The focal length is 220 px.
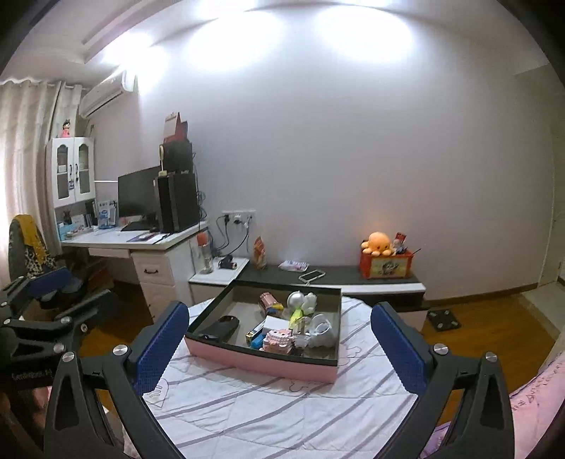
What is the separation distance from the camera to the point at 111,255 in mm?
1132

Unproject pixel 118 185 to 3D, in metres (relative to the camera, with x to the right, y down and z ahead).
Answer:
(-1.340, -0.476, 1.421)

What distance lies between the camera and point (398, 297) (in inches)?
43.64

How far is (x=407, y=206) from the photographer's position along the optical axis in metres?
1.286

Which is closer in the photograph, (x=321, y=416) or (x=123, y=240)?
(x=321, y=416)

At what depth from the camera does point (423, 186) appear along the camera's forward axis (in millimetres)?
1223

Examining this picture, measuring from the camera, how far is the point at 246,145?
4.398 ft

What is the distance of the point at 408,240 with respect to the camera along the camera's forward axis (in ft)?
4.429

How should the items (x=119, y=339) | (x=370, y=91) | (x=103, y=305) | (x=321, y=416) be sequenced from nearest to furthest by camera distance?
1. (x=103, y=305)
2. (x=321, y=416)
3. (x=370, y=91)
4. (x=119, y=339)

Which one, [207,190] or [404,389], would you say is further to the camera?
[207,190]

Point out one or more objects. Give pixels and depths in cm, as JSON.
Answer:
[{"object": "shallow pink box", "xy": [261, 364], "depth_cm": 31.4}, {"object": "striped white cloth", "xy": [268, 406], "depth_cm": 25.8}, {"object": "low dark shelf", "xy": [339, 275], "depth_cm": 133.2}, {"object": "plush octopus", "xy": [378, 242], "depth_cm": 120.1}, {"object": "black oval case", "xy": [221, 327], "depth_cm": 38.1}, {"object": "white desk", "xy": [141, 240], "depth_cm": 111.6}]

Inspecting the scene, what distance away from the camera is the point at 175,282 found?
113.6cm

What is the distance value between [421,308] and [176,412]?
133.1 centimetres

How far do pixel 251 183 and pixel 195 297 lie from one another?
83.1 cm

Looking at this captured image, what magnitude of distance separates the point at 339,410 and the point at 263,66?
1733 millimetres

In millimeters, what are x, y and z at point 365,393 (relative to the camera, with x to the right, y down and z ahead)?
(136, 237, 260)

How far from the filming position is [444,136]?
42.35 inches

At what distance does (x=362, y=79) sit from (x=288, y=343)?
1556mm
